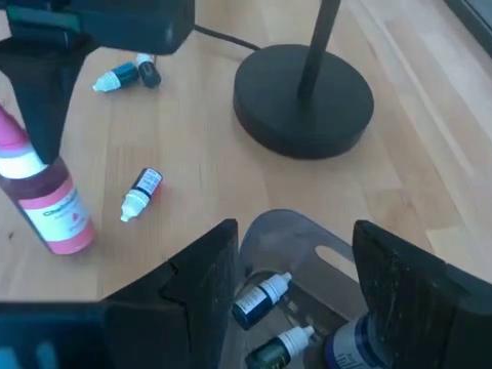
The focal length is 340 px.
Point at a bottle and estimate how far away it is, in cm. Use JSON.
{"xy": [35, 182], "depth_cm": 18.5}
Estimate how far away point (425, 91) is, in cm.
42.0
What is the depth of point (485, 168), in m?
0.358
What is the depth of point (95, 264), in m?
0.250
